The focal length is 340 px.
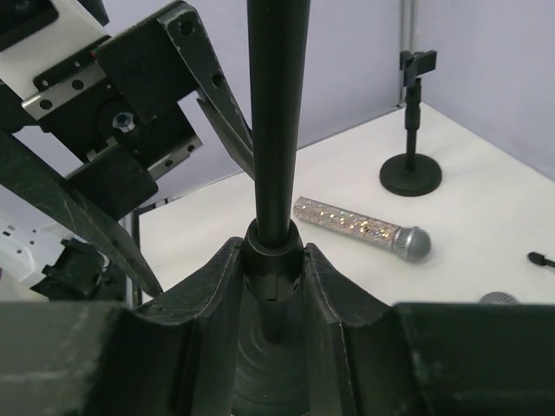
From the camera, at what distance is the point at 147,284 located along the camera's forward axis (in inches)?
7.69

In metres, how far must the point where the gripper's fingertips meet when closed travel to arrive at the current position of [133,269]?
0.09

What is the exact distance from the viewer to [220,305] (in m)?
0.08

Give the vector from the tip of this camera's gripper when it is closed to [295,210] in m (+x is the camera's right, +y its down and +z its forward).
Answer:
(0.032, -0.013, 0.448)

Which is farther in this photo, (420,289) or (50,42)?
(420,289)

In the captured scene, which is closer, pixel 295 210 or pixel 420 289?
pixel 420 289

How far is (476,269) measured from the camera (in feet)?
1.55

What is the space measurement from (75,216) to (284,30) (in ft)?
0.56

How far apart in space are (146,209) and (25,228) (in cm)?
33.4

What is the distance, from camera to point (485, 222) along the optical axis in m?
0.52

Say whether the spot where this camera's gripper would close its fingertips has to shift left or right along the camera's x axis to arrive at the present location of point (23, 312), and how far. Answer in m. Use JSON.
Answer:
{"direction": "left", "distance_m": 0.023}

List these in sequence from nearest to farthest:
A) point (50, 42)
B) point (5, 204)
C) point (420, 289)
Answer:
point (50, 42) < point (420, 289) < point (5, 204)

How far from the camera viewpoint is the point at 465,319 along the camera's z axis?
3.3 centimetres

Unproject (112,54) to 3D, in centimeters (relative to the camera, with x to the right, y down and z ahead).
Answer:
(-8.9, -8.2, 18.0)

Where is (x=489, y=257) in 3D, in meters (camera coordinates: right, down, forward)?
(0.300, 0.072, 0.479)

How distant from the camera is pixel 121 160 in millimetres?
217

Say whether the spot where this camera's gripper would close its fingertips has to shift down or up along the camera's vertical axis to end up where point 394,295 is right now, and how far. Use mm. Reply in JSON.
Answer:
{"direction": "down", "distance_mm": 105}

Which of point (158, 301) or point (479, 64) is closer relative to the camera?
point (158, 301)

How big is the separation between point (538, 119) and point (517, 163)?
79 mm

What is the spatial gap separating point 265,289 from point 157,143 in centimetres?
15.1

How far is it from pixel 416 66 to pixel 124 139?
1.362 ft

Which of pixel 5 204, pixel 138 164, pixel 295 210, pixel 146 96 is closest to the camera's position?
pixel 146 96

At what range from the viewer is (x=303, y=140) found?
861mm

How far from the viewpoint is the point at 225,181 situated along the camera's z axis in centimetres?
74.9

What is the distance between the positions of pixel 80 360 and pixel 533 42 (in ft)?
2.23

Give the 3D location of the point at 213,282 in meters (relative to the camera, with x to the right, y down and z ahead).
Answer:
(-0.018, 0.021, 0.095)

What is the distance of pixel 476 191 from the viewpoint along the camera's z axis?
22.39 inches
